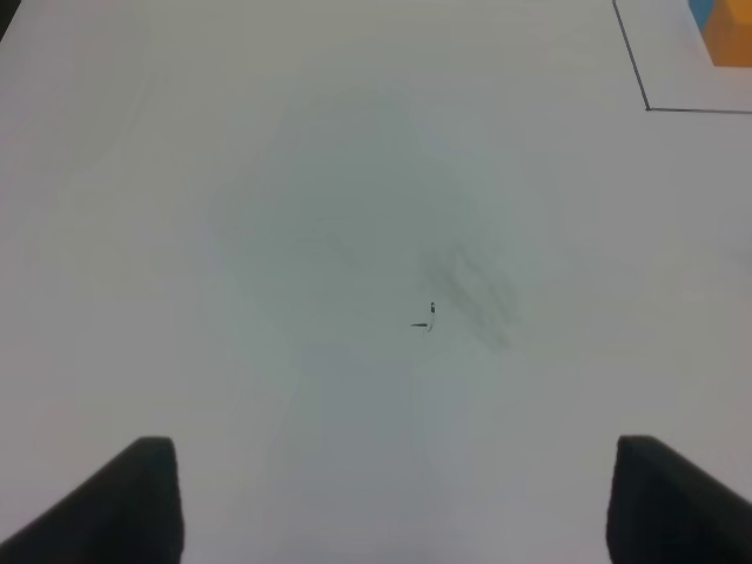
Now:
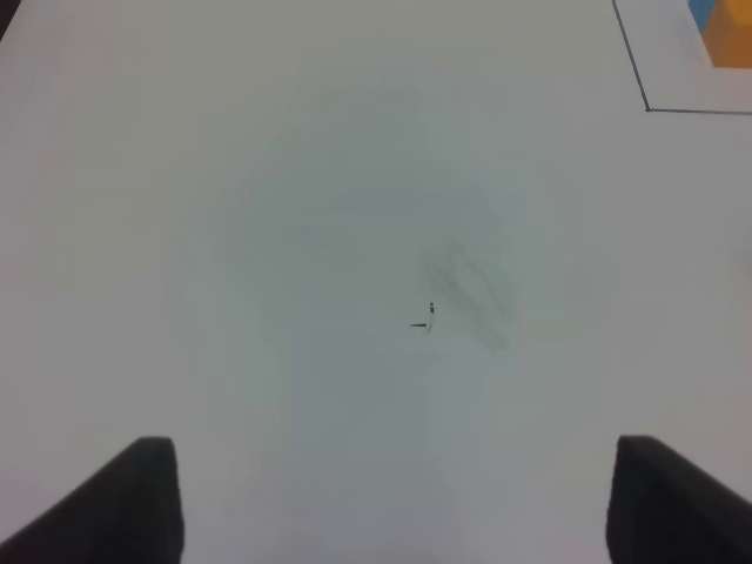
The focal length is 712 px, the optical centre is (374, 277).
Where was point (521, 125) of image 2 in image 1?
[521, 124]
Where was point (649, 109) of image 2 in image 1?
[649, 109]
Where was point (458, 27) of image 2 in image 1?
[458, 26]
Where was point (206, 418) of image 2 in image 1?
[206, 419]
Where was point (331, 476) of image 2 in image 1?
[332, 476]
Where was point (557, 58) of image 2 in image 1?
[557, 57]
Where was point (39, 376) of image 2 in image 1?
[40, 377]
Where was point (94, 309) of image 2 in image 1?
[95, 309]
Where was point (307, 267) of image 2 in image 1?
[307, 267]
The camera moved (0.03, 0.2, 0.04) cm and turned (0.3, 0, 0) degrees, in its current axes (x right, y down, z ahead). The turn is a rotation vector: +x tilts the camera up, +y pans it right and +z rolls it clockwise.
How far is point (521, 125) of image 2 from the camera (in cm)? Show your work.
Same point in image 1: (521, 124)
Lens distortion: small
Corrected for the turn = (521, 124) rotated by (-0.3, 0, 0) degrees = (521, 128)
Disparity in y = 128 - 125 = 3 px, too small to triangulate
Estimated depth ~ 49.2 cm
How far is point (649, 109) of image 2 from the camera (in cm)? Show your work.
Same point in image 1: (649, 109)
Lens distortion: small
Corrected for the turn = (649, 109) rotated by (-0.3, 0, 0) degrees = (649, 113)
Disparity in y = 113 - 109 = 4 px, too small to triangulate
Estimated depth ~ 50.5 cm
